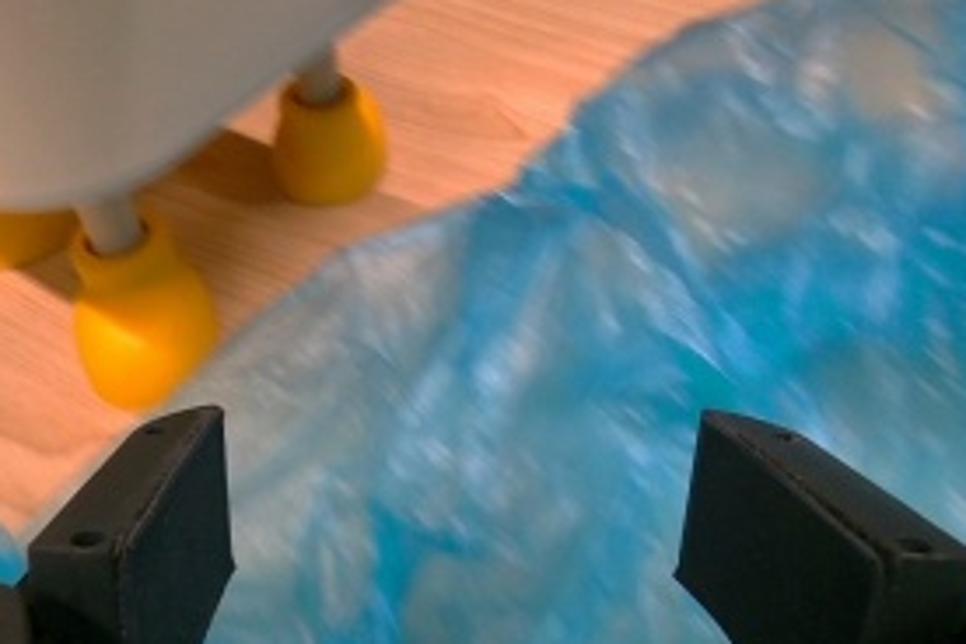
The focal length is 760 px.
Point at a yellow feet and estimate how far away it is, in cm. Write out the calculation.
Location: (334, 134)
Endpoints: (274, 143), (386, 143)
Size in the image = 386 - 274 = 112 px
Real size: about 3.4 cm
Distance = focal length * real size / size in the image = 760 * 3.4 / 112 = 23.1 cm
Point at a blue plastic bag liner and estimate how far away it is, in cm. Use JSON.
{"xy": [810, 236], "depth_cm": 21.4}
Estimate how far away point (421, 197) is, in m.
0.231
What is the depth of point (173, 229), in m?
0.227
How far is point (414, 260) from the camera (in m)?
0.213
